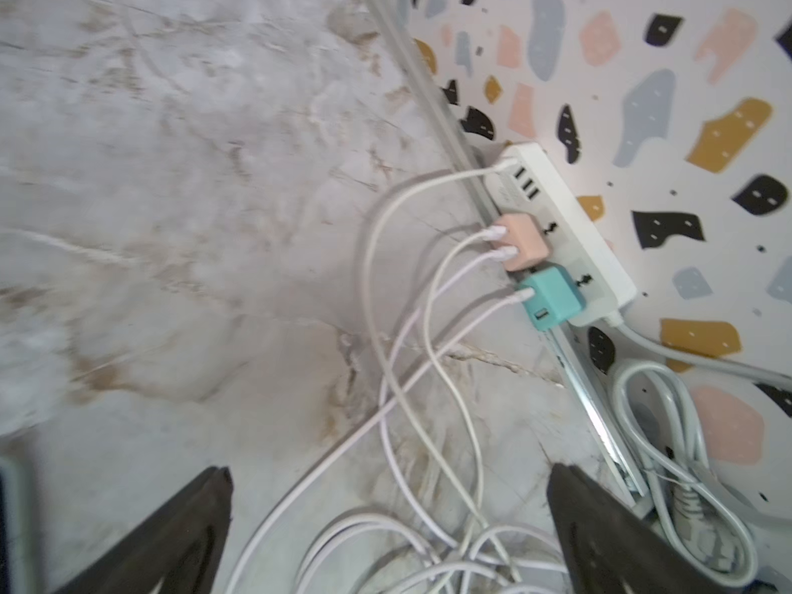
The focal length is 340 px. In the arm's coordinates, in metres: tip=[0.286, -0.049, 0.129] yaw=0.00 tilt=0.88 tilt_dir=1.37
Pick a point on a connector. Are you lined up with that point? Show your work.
Connector: pixel (557, 302)
Where the gripper would land if lowered vertically: (348, 461)
Offset right in the image ≈ 0.155 m
Offset up in the image ≈ 0.105 m
Image right, in the arm's axes = (cos(yaw), sin(yaw)) = (cos(0.00), sin(0.00)) = (1.000, 0.000)
Image up, in the arm's axes = (-sin(yaw), cos(yaw)) = (0.000, 1.000)
Move = offset right × image right + offset up × image up = 0.155 × (1.000, 0.000) + 0.105 × (0.000, 1.000) = (0.155, 0.105) m
Target = tip + move = (0.286, -0.049) + (0.155, 0.105) = (0.441, 0.056) m
Distance to move = √(0.155² + 0.105²) = 0.187 m
Lined up (within 0.02 m)? 0.187 ≥ 0.02, so no
